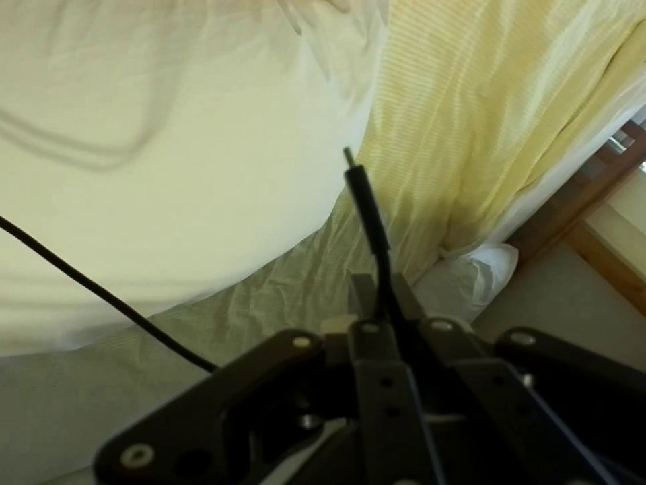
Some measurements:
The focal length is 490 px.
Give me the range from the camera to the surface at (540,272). 1876 mm
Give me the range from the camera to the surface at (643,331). 1658 mm
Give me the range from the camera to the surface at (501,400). 94 mm
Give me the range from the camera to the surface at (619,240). 1723 mm
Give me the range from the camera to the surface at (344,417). 127 mm
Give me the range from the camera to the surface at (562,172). 1398 mm
